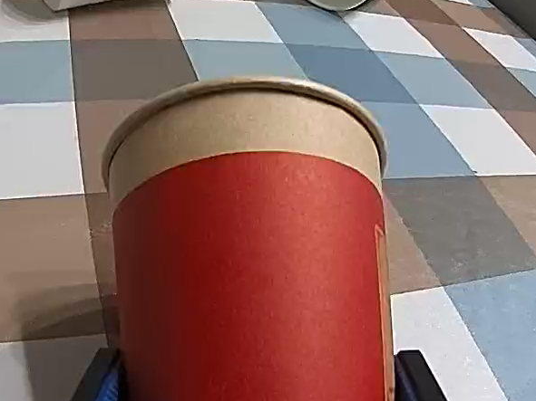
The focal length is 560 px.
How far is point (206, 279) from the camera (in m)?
0.095
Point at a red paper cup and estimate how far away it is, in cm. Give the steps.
Pixel: (241, 187)
Endpoints: (119, 309), (387, 288)
Size in pixels = √((387 - 119)² + (309 - 288)²) = 269 px
Real size ≈ 5.2 cm
Distance = focal length · real size / size in pixels = 560 · 5.2 / 269 = 10.8 cm
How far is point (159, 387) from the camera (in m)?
0.095
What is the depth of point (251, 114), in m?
0.104
